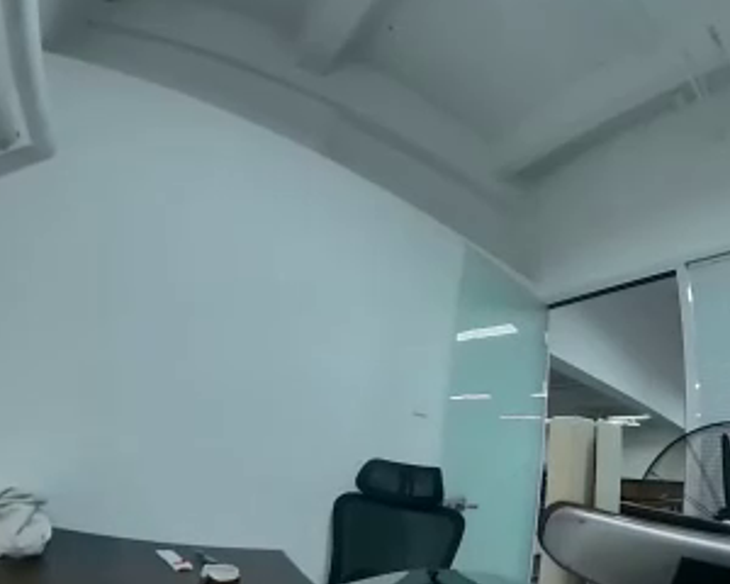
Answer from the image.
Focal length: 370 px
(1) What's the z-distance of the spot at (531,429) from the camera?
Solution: About 6.6 feet.
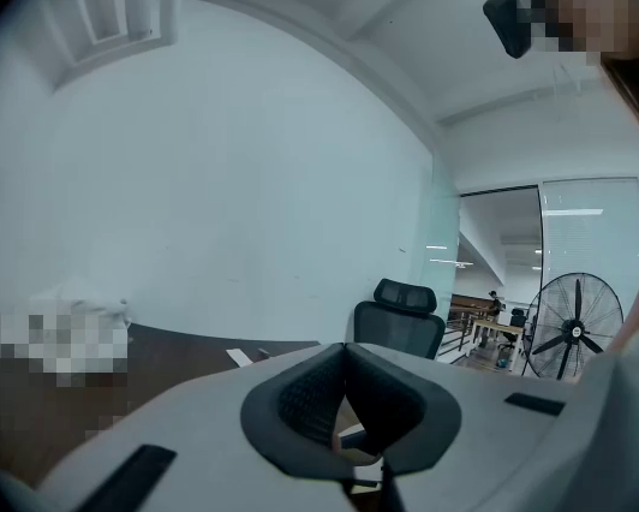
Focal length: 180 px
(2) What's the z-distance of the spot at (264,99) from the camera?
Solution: About 2.5 feet.
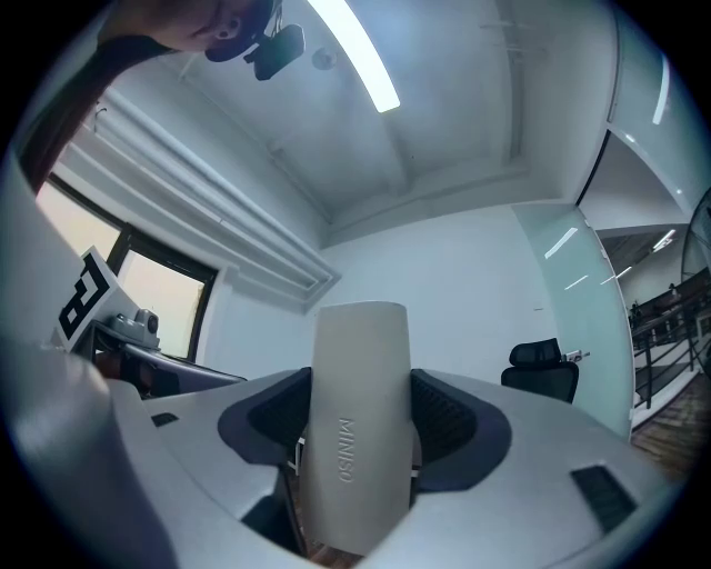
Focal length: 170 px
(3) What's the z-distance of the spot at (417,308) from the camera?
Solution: About 4.8 feet.
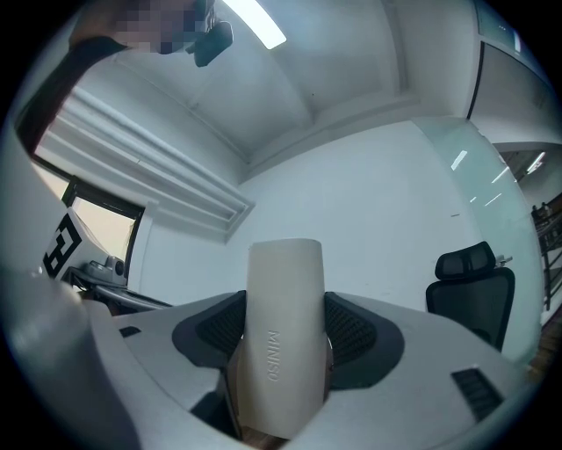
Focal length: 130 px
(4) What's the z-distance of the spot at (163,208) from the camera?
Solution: About 3.8 feet.
